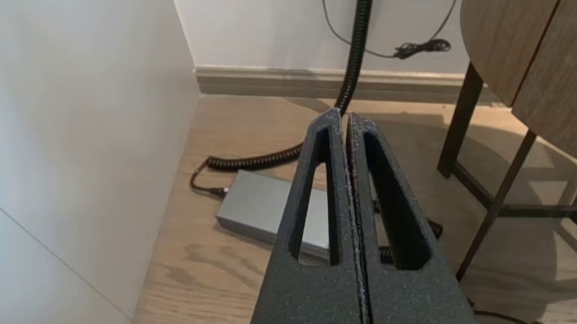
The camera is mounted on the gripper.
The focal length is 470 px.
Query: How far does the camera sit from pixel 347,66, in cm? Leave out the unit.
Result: 82.9
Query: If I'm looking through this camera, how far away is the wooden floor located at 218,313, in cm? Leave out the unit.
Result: 73.5
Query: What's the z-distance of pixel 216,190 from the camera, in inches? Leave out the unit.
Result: 33.4
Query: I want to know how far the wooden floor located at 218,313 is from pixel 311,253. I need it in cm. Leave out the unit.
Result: 17.2
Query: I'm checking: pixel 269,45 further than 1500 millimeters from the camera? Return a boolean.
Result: False
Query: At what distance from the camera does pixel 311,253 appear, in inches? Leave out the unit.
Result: 29.8
